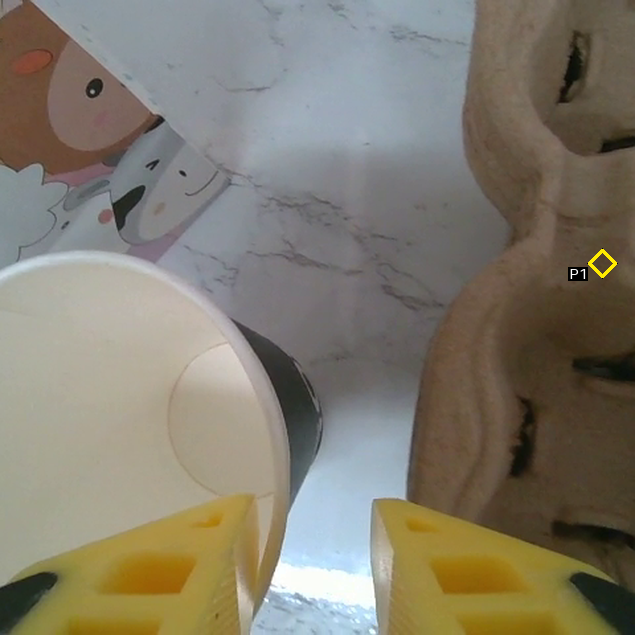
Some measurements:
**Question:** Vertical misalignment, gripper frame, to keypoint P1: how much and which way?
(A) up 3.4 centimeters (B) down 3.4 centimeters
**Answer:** (A)

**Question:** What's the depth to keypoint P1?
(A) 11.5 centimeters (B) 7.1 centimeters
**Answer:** (A)

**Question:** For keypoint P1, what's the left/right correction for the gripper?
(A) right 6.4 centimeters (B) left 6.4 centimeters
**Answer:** (A)

